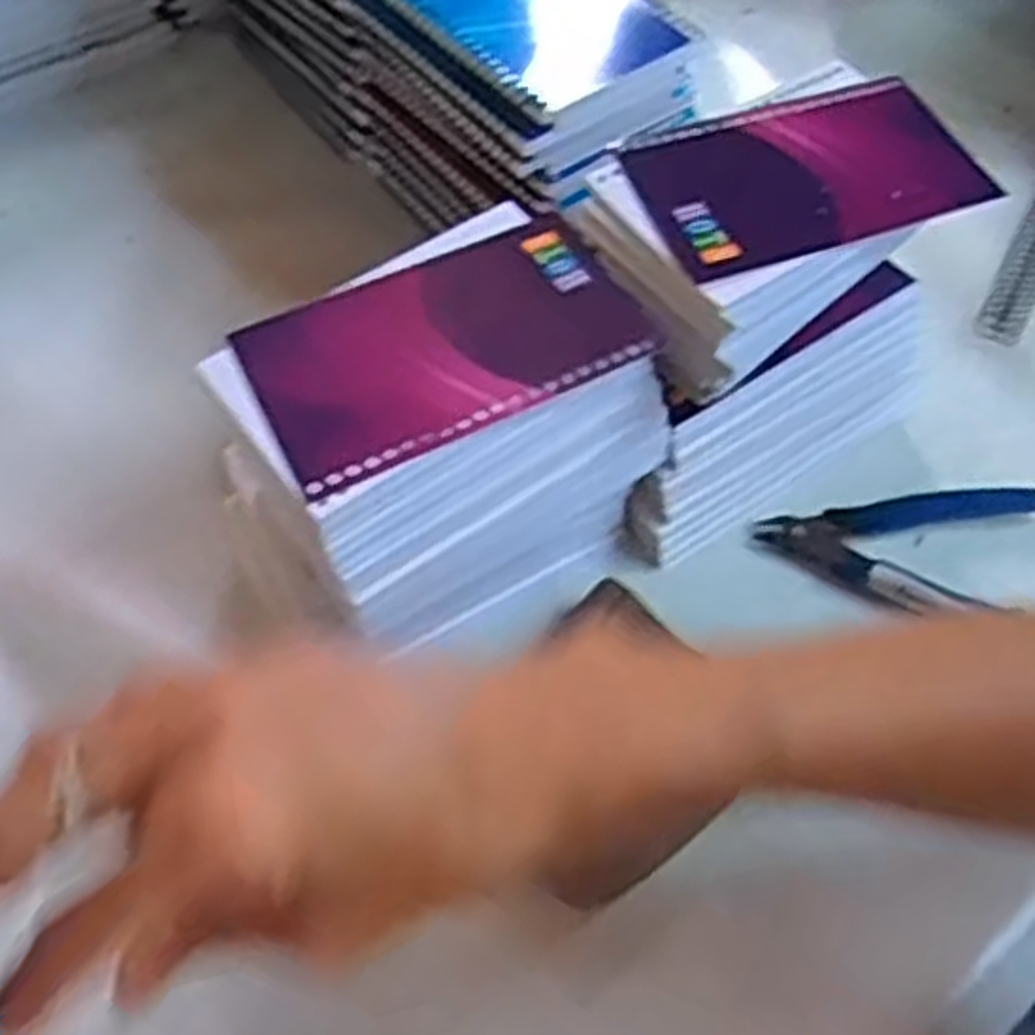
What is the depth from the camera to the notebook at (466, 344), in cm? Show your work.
Edge pixels: (265, 424), (603, 270)
True size parallel to the image plane ~ 12.7 cm
Apparent size = sqrt((603 - 265)**2 + (424 - 270)**2) = 371 px
Focal length ~ 1260 px
Distance from the camera = focal length * true size / apparent size = 1260 * 12.7 / 371 = 43.1 cm
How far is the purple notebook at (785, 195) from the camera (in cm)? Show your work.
Edge pixels: (648, 219), (951, 134)
True size parallel to the image plane ~ 11.7 cm
Apparent size = sqrt((951 - 648)**2 + (219 - 134)**2) = 315 px
Distance from the camera = focal length * true size / apparent size = 1260 * 11.7 / 315 = 46.8 cm
